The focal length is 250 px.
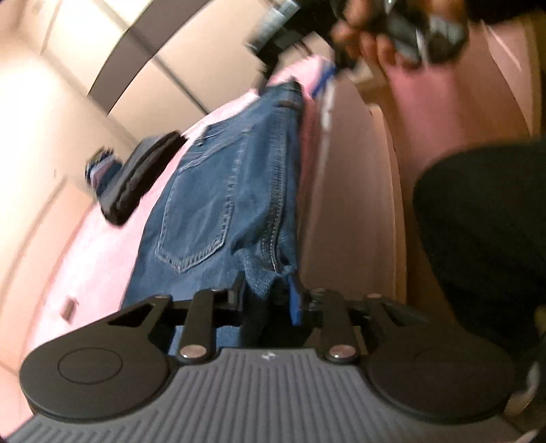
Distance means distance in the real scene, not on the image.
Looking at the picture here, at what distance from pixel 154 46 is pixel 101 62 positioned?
0.61 m

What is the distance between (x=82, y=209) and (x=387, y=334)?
202.9 centimetres

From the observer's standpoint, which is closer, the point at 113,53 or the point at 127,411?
the point at 127,411

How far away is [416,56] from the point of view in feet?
0.55

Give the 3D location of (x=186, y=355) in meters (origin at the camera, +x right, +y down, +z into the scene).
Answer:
(-0.024, 0.035, 0.061)

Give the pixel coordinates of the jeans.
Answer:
[218, 191]

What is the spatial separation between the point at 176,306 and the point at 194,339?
0.03m

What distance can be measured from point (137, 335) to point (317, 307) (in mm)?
67

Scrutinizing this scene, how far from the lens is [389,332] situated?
6.9 centimetres

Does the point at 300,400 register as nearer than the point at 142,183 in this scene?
Yes

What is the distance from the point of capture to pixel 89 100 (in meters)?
1.69

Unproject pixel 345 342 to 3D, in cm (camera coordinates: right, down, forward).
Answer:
(2.0, 3.3, 6.7)

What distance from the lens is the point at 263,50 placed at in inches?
9.84

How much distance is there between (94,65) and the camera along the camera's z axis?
4.692ft

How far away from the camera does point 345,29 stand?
0.644 feet

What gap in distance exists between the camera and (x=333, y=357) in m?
0.06

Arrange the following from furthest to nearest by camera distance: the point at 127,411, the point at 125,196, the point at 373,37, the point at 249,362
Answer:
1. the point at 125,196
2. the point at 373,37
3. the point at 249,362
4. the point at 127,411

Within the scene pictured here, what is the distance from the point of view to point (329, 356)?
0.201 ft
